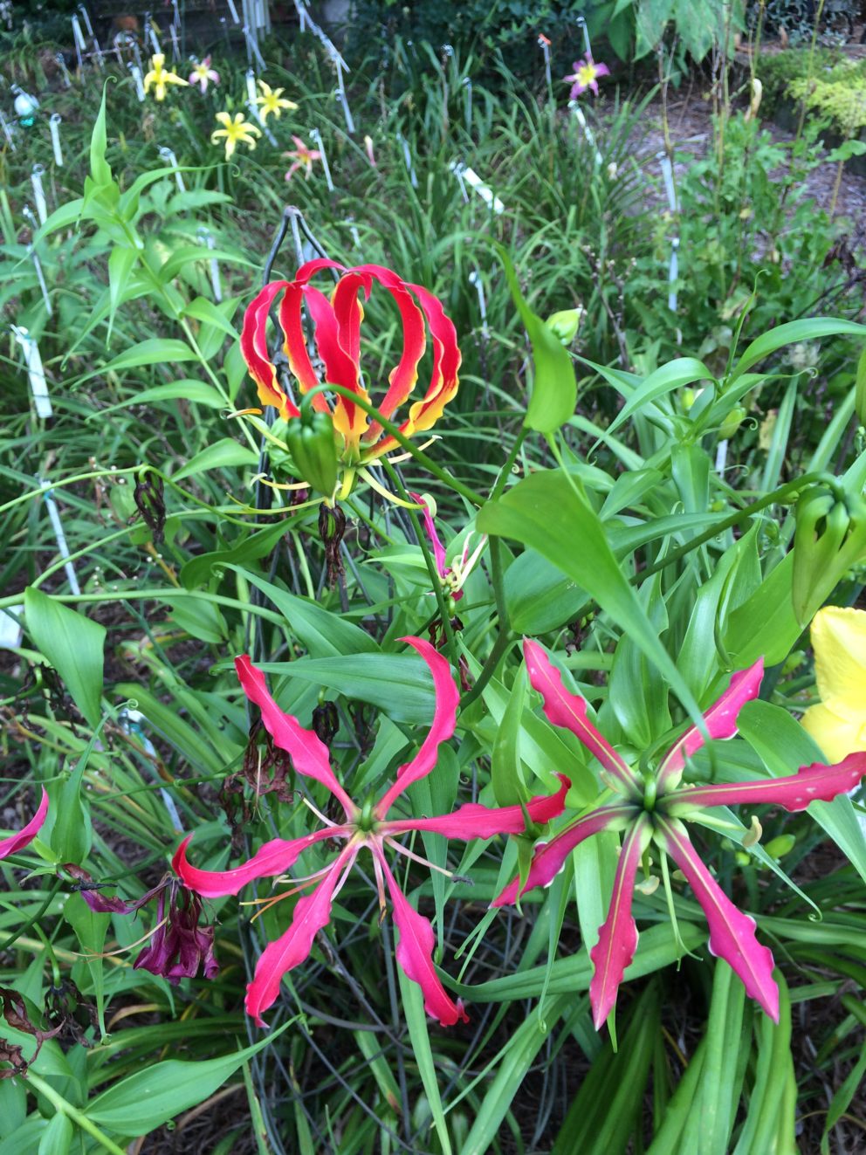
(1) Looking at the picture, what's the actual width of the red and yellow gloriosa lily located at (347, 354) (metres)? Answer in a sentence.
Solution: The red and yellow gloriosa lily located at (347, 354) is roughly 0.108 metres across.
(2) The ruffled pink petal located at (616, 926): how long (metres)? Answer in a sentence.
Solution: The longest measurement of the ruffled pink petal located at (616, 926) is around 0.088 metres.
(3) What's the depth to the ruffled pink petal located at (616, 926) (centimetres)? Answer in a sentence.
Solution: The camera is separated from the ruffled pink petal located at (616, 926) by 59.2 centimetres.
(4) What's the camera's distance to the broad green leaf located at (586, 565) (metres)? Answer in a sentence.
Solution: The camera sees the broad green leaf located at (586, 565) at a depth of 0.454 metres.
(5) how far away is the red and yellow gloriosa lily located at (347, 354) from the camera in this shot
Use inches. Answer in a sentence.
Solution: The red and yellow gloriosa lily located at (347, 354) appears at a camera distance of 27.1 inches.
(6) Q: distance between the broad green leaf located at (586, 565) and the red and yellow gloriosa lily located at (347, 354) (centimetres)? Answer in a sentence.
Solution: Between the broad green leaf located at (586, 565) and the red and yellow gloriosa lily located at (347, 354), the distance is 27.0 centimetres.
